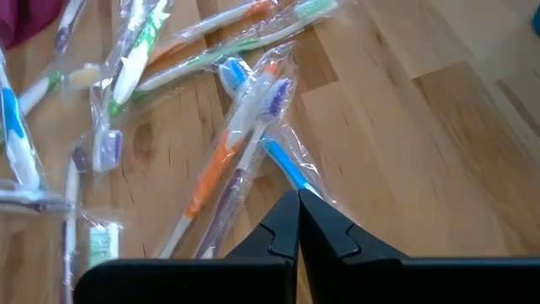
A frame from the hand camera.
1. Which is the closer of the two, the point at (30, 122) or the blue-handled toothbrush seen at (283, 165)? Format: JSON
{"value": "blue-handled toothbrush seen at (283, 165)"}
2. How far into the scene is the point at (331, 150), counting from the camera? (in m) Format: JSON
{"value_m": 0.172}
3. The point at (300, 148) is how far from the camera? (in m) Format: JSON
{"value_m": 0.177}
4. How far is the point at (299, 99) from where the picture was taken? (in m) Format: JSON
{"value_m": 0.192}
5. Which is nearer in depth, the point at (383, 196) or the point at (216, 115)? Format: JSON
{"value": "point at (383, 196)"}
6. What distance separates the point at (264, 44) from the camera? (in m) Format: JSON
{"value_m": 0.217}
7. The point at (299, 99) from the blue-handled toothbrush seen at (283, 165), distance? (in m) Format: JSON
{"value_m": 0.052}
